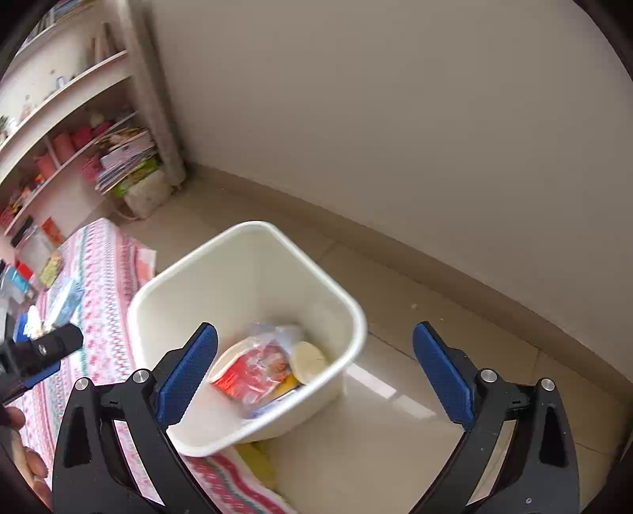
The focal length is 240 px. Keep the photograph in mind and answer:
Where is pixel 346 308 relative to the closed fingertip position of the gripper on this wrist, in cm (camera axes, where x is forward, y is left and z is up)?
(7.9, -2.4, -0.7)

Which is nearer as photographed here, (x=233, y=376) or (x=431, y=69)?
(x=431, y=69)

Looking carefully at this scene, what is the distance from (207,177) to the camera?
3.068ft

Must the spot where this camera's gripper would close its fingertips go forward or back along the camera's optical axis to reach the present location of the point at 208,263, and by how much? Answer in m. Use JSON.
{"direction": "forward", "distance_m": 0.171}

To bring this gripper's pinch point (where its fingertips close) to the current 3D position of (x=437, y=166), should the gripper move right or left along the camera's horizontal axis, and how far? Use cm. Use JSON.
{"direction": "right", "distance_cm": 19.0}

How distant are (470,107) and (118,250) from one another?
63.5 centimetres

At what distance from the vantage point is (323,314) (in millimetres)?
282

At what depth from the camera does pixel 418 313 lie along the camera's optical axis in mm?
471

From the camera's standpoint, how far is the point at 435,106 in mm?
270

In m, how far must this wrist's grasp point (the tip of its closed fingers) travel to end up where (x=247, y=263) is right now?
0.234

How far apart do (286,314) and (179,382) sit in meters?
0.342

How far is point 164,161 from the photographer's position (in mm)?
847

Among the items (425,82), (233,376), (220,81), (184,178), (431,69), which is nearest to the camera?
(431,69)

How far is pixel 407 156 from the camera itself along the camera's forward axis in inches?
14.16

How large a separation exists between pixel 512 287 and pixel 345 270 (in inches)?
14.80

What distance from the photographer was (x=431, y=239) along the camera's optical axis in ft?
1.416

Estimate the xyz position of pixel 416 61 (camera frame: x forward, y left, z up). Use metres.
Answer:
(0.235, -0.139, 0.275)

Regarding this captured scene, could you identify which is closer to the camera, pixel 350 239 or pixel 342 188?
pixel 342 188

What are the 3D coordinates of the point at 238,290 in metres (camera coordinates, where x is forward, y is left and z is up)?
(0.356, 0.120, -0.049)

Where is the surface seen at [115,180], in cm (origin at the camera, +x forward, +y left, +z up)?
(71.2, 83.9, 32.6)

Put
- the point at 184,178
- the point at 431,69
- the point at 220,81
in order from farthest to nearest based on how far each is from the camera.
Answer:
1. the point at 184,178
2. the point at 220,81
3. the point at 431,69

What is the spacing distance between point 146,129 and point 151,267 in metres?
0.758

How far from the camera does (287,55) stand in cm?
34.7

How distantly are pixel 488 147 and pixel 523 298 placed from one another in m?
0.294

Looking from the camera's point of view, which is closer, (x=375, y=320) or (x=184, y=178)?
(x=375, y=320)

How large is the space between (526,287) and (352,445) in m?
0.418

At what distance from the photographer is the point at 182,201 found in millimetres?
918
